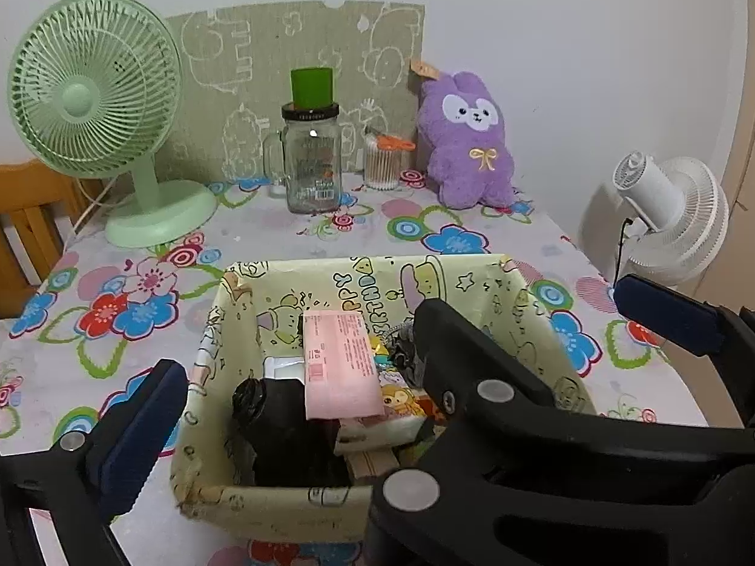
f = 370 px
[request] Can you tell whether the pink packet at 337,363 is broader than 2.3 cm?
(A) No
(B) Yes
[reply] B
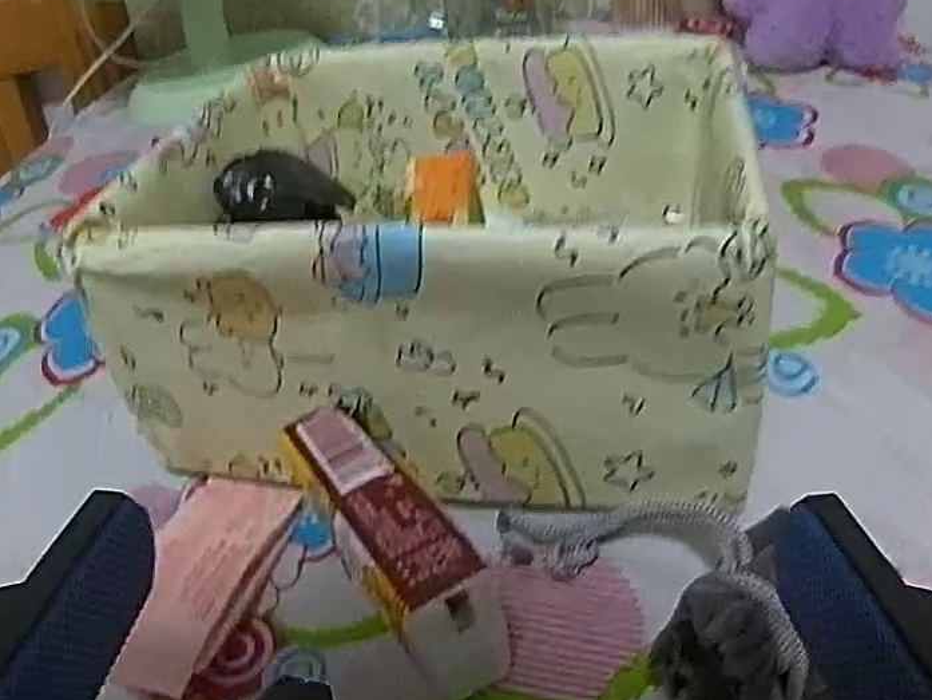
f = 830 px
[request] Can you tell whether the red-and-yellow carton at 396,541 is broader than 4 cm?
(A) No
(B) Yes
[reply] A
